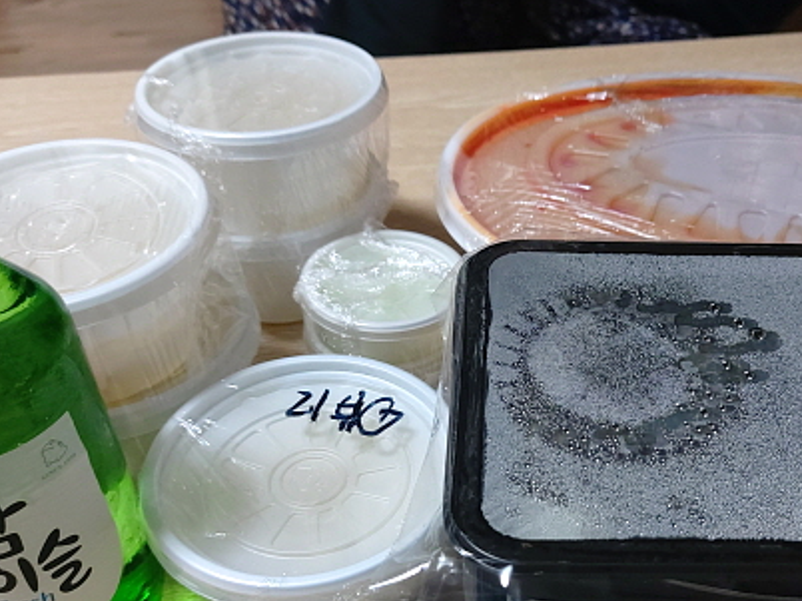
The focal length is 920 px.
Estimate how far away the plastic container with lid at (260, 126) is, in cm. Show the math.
Edges: (138, 126), (388, 126)
Actual size ≈ 11.7 cm
Apparent size = 388 − 138 = 250 px
Distance from the camera = focal length × actual size ÷ apparent size = 920 × 11.7 ÷ 250 = 43.1 cm
